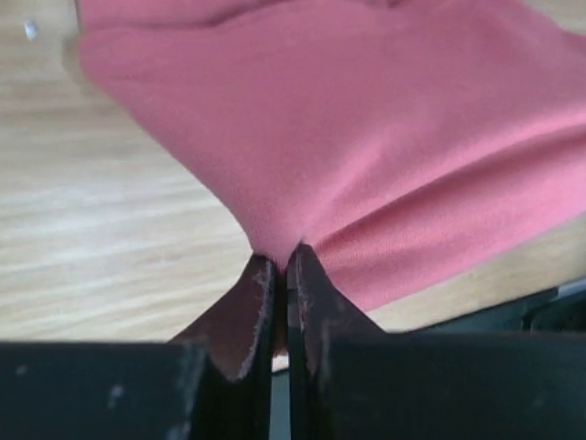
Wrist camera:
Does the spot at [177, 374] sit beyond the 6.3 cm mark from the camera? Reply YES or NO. NO
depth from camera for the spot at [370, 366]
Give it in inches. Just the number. 1.4
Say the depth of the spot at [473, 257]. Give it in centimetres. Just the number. 19.9
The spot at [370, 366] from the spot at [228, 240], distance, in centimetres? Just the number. 28.3
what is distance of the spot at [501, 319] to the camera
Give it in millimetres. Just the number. 444
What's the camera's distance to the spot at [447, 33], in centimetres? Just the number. 27.0
